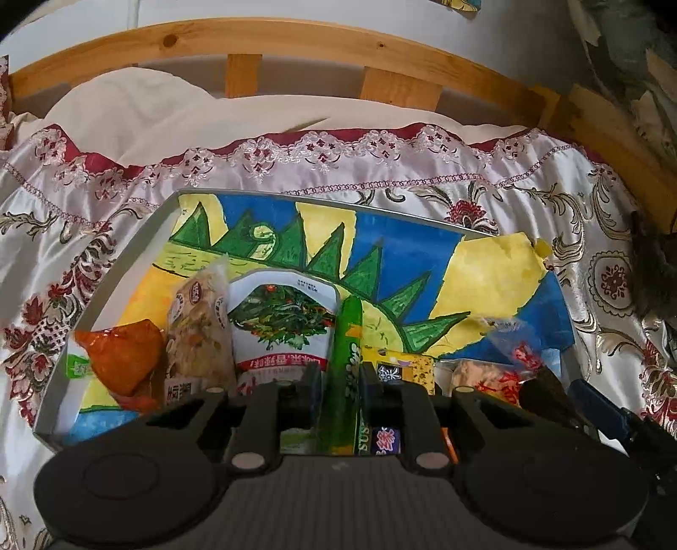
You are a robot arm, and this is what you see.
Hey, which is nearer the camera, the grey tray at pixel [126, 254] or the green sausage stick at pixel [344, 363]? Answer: The green sausage stick.
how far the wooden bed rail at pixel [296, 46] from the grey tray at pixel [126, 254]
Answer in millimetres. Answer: 330 mm.
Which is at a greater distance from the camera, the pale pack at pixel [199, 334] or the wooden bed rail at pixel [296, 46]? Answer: The wooden bed rail.
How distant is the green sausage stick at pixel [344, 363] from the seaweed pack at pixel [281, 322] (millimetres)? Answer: 47 mm.
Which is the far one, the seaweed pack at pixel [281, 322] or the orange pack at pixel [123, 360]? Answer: The seaweed pack.
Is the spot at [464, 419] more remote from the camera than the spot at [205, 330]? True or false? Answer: False.
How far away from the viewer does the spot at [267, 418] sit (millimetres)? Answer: 77 mm.
